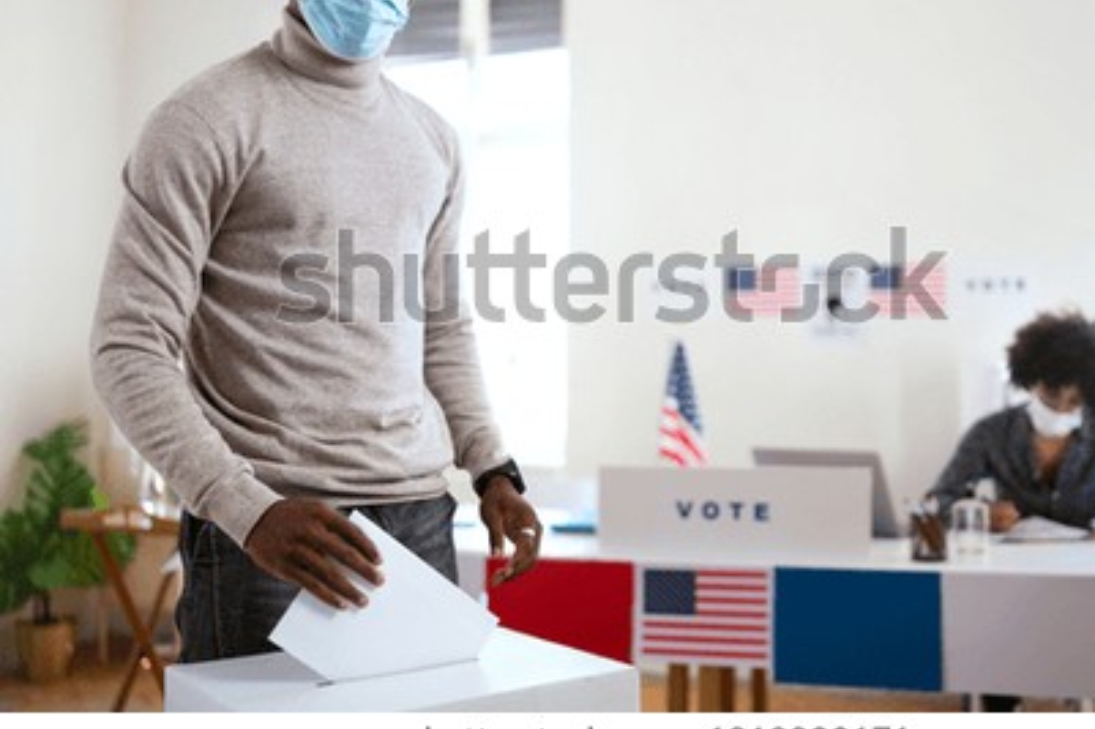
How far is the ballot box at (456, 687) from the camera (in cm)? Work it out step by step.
Endpoints: (166, 670), (635, 670)
Real size ≈ 36.5 cm
Size in the image = 635 - 166 = 469 px
Focal length ≈ 1260 px
Distance = focal length · real size / size in the image = 1260 · 36.5 / 469 = 98.1 cm
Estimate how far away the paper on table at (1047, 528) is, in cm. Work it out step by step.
Endpoints: (1004, 533), (1090, 533)
Real size ≈ 20.2 cm
Size in the image = 1090 - 1004 = 86 px
Distance = focal length · real size / size in the image = 1260 · 20.2 / 86 = 296.0 cm
